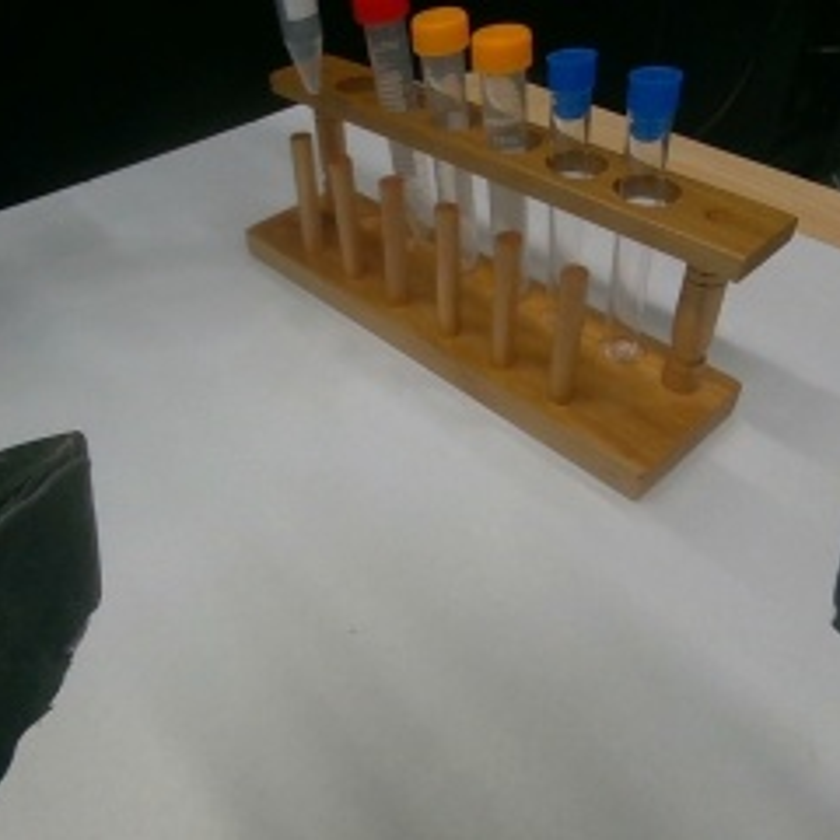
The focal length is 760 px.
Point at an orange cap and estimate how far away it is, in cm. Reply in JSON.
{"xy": [446, 43], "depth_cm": 28.1}
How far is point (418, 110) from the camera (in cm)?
32.1
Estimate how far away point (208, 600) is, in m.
0.250
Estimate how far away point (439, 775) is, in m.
0.206
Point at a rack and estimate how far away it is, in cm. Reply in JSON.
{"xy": [621, 414], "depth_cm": 28.2}
